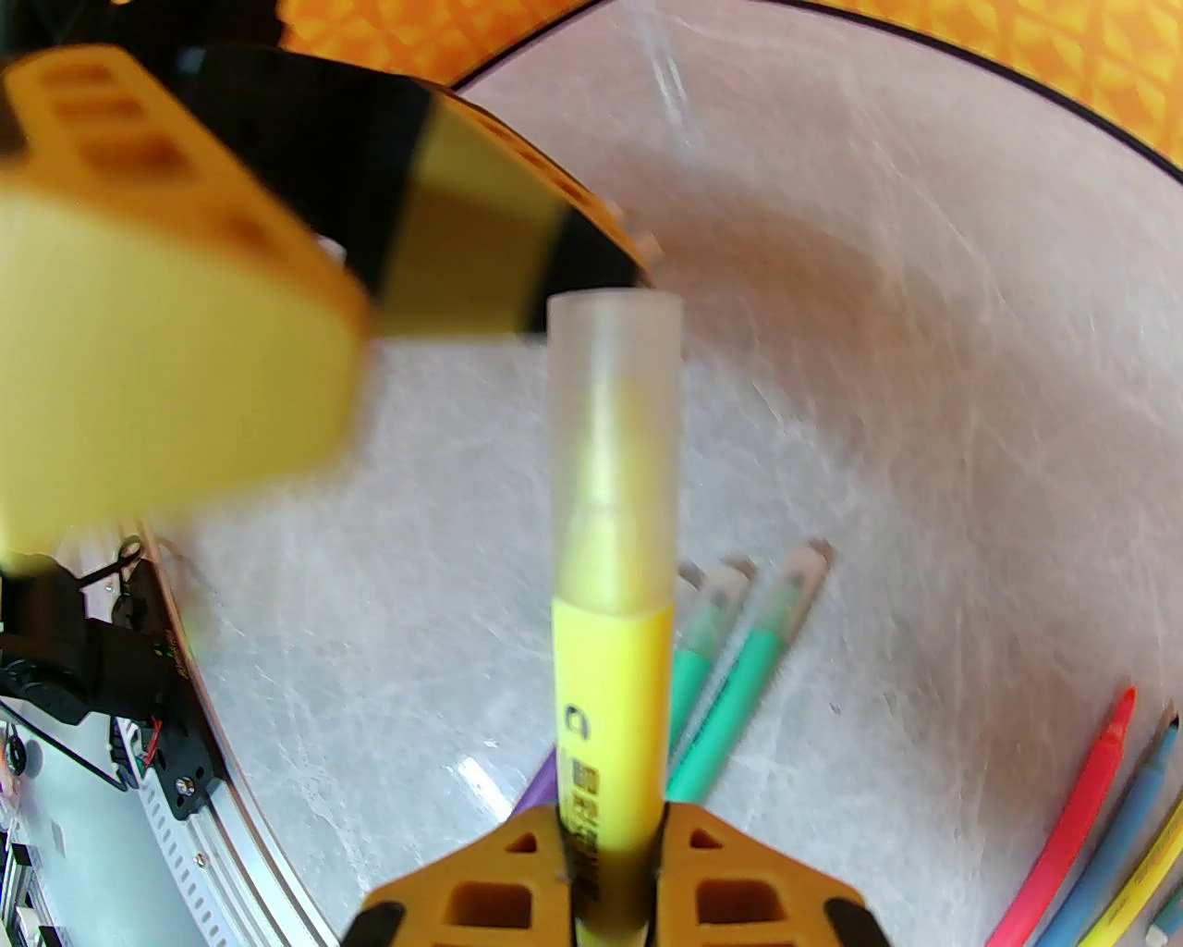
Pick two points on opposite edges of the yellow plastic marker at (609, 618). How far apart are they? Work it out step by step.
Actual span ~ 1.4 cm
Opposite edges: (553, 618), (672, 618)
Span in the image = 672 - 553 = 119 px
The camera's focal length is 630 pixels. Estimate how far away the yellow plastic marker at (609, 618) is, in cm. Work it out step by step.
Distance from the camera = focal length * actual span / span in the image = 630 * 1.4 / 119 = 7.4 cm
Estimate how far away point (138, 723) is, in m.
0.316
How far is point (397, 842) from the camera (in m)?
0.245
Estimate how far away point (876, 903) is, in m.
0.179
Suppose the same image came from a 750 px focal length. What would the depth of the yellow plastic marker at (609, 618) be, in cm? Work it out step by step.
Distance from the camera = focal length * actual span / span in the image = 750 * 1.4 / 119 = 8.8 cm
